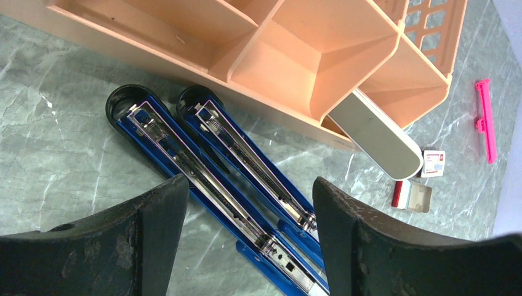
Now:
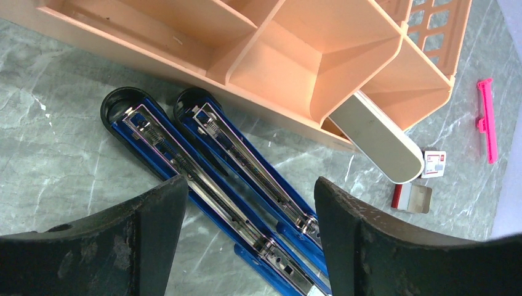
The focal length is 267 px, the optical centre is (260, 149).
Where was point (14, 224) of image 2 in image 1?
[21, 219]
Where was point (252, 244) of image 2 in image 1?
[254, 241]
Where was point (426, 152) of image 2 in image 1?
[426, 152]
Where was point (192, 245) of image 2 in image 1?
[195, 242]
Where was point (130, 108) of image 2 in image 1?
[134, 105]
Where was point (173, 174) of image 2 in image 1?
[175, 172]
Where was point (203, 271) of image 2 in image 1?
[205, 268]
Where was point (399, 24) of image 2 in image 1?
[396, 23]
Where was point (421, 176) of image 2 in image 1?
[421, 174]
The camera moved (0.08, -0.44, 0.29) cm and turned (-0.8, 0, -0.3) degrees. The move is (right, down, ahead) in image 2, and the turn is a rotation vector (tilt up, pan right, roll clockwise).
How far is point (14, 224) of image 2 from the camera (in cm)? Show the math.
Match in image 1: (21, 219)
Lens distortion: small
Corrected for the turn = (21, 219) rotated by (0.8, 0, 0.3) degrees = (21, 214)
Shift in y = 214 - 224 = -10 px
Pixels from centre = 214 - 149 = 65 px
Depth = (focal length · move down - pixels from centre · move ahead) / shift = (267 · (-0.44) - 65 · 0.29) / (-10) = (-117.48 - 18.85) / (-10) = -136.33 / (-10) = 13.6 cm
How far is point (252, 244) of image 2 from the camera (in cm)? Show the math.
Match in image 1: (254, 241)
Lens distortion: small
Corrected for the turn = (254, 241) rotated by (0.8, 0, 0.3) degrees = (254, 237)
Shift in y = 237 - 244 = -7 px, too small to triangulate
Depth by eye ≈ 19.1 cm
